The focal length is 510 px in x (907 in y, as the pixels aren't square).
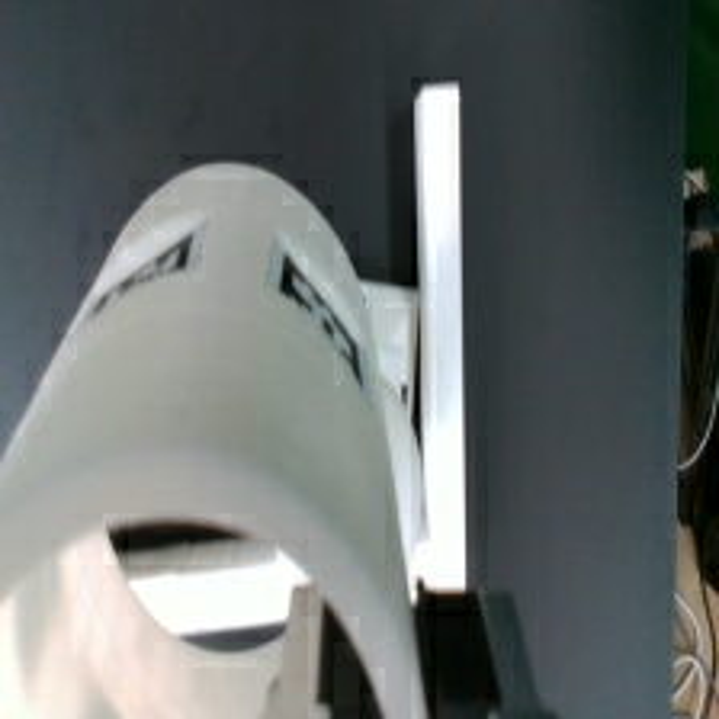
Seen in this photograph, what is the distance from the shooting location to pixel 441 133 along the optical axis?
0.282 m

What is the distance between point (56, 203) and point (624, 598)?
1.279 ft

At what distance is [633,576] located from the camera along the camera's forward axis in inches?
13.49

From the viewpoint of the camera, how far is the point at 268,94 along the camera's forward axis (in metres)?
0.307

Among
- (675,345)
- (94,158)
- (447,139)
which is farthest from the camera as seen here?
(675,345)

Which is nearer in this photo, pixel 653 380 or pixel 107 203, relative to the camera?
pixel 107 203

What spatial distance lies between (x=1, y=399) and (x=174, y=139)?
0.462ft

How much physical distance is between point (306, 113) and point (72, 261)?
15.1 centimetres

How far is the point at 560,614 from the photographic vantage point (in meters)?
0.342

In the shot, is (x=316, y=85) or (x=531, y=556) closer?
(x=316, y=85)

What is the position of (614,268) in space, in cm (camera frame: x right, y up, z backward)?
(16.0, 3.1, -32.5)

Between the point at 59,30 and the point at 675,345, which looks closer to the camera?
the point at 59,30

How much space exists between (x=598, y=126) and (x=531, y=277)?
2.61 inches

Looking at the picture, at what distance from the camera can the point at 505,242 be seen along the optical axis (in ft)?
1.052

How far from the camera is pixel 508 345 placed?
326 mm

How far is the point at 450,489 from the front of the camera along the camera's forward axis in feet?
0.981

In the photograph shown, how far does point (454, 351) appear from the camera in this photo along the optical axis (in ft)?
0.959

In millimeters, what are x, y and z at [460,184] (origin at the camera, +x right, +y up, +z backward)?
(60, 60, -317)

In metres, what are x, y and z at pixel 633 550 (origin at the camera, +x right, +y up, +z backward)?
(0.180, -0.074, -0.341)

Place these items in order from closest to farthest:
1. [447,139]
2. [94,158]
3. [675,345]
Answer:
1. [447,139]
2. [94,158]
3. [675,345]

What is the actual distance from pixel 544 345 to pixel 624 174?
0.077 meters

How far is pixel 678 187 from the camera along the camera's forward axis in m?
0.324

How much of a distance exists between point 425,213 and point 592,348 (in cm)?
12.7
